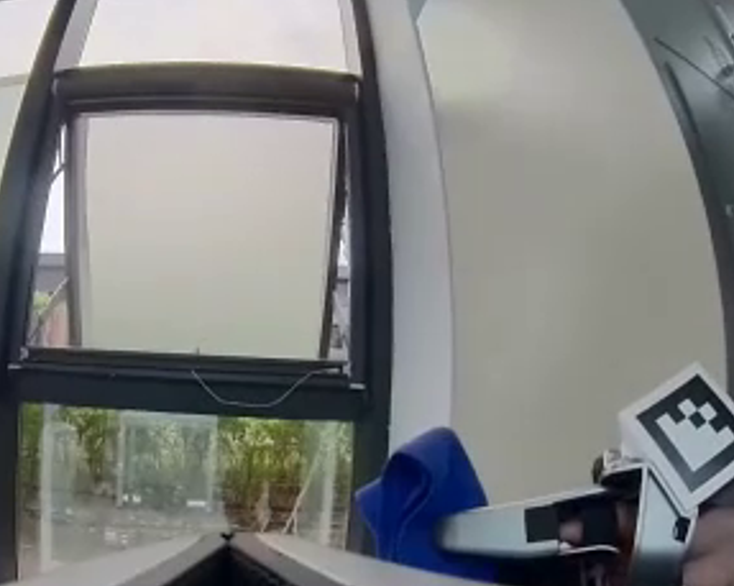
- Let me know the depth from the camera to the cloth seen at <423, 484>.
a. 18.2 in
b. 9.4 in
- b. 9.4 in
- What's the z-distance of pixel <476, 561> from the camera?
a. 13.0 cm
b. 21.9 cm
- b. 21.9 cm
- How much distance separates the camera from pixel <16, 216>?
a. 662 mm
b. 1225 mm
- a. 662 mm
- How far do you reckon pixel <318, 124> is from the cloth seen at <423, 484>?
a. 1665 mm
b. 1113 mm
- b. 1113 mm
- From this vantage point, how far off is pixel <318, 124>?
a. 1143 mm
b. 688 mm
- a. 1143 mm
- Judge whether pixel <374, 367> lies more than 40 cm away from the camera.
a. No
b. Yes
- b. Yes
